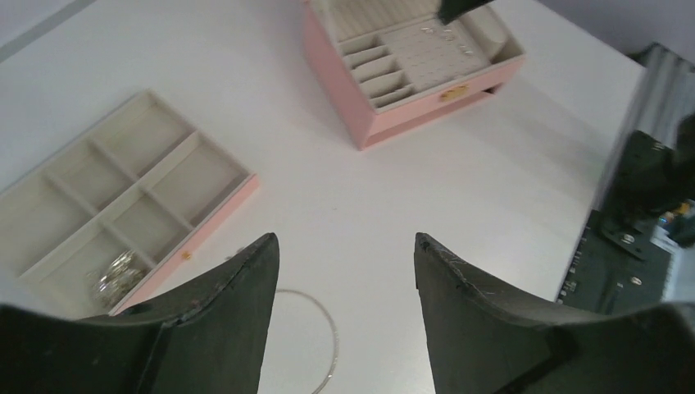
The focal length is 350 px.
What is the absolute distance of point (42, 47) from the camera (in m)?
0.429

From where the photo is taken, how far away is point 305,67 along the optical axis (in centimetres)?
47.9

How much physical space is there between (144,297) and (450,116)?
1.402 feet

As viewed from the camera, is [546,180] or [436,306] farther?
[546,180]

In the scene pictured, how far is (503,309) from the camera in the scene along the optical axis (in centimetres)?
7.0

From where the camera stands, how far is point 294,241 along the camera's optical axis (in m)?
0.396

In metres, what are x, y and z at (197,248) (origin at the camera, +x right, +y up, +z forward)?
(-0.161, -0.053, 0.374)

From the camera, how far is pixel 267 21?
1.625 feet

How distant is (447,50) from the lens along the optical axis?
0.430m

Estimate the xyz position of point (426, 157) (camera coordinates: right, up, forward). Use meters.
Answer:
(0.101, 0.054, 0.461)

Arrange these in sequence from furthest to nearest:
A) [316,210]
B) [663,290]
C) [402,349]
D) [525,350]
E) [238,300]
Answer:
1. [663,290]
2. [316,210]
3. [402,349]
4. [238,300]
5. [525,350]

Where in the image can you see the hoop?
[332, 349]

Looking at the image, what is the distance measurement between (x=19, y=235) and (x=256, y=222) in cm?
23.1

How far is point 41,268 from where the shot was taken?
329mm

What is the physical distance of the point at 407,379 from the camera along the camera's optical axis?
0.366m

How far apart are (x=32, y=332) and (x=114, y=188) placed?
15.94 inches

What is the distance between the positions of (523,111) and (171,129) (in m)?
0.477

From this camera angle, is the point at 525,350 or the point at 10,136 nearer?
the point at 525,350
